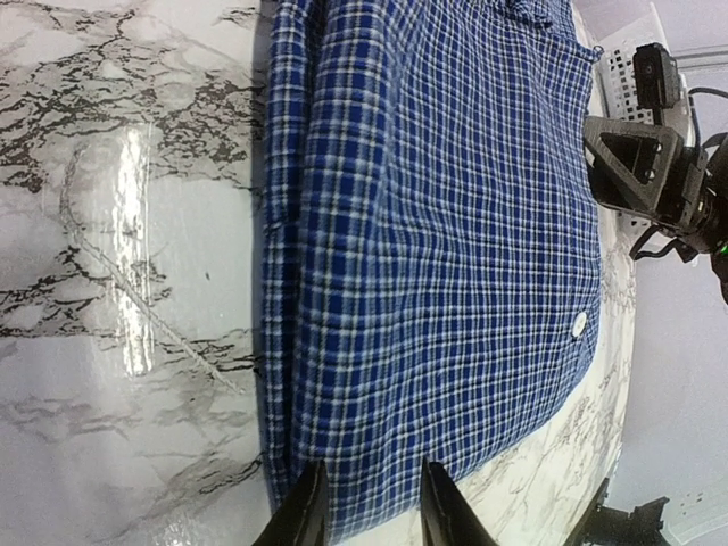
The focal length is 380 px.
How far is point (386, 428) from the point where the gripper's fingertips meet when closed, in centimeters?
2.5

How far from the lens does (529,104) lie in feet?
0.542

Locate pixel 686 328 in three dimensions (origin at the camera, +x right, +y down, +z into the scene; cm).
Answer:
(55.5, 8.3, 51.6)

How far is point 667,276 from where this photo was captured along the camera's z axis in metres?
0.541

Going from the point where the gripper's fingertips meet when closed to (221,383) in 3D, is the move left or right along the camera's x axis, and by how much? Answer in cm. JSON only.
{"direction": "left", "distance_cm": 4.1}

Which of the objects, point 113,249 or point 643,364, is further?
point 643,364

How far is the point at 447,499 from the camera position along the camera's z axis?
0.234ft

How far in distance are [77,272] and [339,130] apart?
0.073 m

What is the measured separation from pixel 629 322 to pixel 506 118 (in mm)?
501

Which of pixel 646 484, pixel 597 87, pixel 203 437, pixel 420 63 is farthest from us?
pixel 646 484

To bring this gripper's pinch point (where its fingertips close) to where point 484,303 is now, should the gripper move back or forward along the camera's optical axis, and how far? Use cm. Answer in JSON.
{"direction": "forward", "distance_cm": 6.2}

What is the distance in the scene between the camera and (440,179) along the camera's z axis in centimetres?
13.7

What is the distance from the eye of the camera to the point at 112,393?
0.076 metres

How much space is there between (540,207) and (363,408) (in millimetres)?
133

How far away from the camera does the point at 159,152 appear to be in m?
0.083

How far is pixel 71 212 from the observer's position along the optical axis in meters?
0.069

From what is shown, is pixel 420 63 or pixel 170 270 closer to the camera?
pixel 170 270

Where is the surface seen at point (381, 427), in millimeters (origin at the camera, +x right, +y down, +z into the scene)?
(3, 45, 113)

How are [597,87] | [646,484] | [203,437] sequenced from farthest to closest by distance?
[646,484] → [597,87] → [203,437]

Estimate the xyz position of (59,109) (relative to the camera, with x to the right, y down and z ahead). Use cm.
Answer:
(-7.3, -4.0, 6.4)

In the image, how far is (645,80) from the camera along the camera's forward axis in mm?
231

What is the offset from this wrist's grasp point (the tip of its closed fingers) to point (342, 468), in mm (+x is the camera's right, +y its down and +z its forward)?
(-9, 3, 13)

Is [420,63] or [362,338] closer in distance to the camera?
[362,338]

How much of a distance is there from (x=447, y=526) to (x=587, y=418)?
14.90 inches

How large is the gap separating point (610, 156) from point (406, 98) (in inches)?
6.87

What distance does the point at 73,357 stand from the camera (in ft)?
0.228

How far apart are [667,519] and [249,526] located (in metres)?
0.583
